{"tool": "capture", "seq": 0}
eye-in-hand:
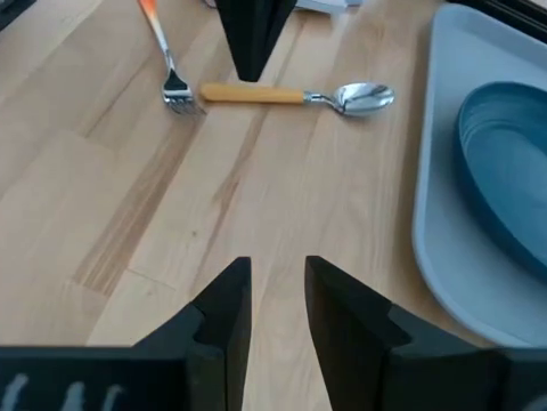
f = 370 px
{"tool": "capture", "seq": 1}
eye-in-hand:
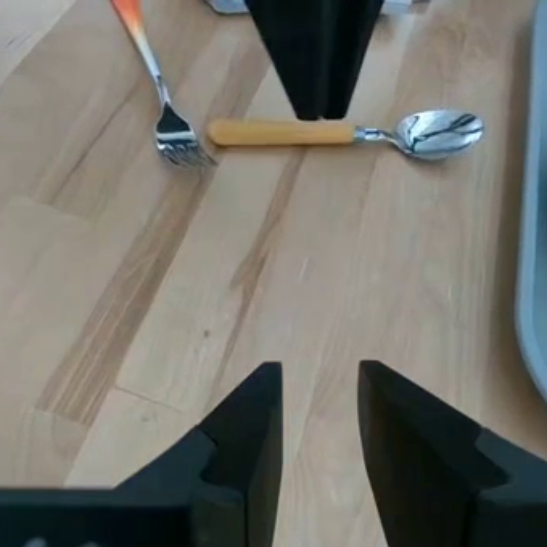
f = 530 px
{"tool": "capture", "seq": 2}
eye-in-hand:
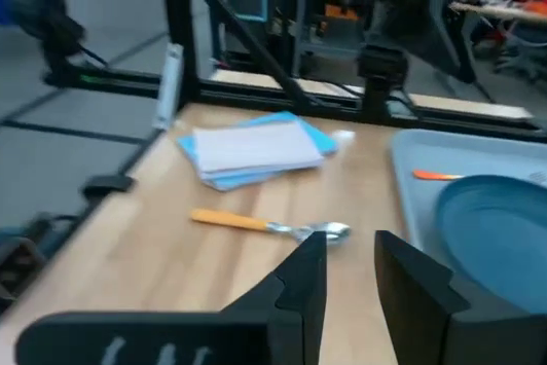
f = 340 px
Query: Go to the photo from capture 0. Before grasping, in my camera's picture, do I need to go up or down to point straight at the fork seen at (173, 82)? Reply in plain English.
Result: Camera frame says up.
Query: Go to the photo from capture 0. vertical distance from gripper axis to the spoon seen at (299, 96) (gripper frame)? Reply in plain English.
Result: Estimate: 0.032 metres up.
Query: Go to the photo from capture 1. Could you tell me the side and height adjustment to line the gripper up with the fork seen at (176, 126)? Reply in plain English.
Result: Move the gripper 0.065 metres left and 0.040 metres up.
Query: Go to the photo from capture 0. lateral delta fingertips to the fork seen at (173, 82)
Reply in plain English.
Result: About 0.067 metres left, I think.
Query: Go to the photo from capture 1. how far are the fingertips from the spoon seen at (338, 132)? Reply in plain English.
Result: Something like 0.260 metres.
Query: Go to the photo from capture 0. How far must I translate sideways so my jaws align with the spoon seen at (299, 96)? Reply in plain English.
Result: Estimate: 0.043 metres right.
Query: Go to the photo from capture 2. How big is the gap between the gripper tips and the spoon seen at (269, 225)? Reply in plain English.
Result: 0.288 metres.
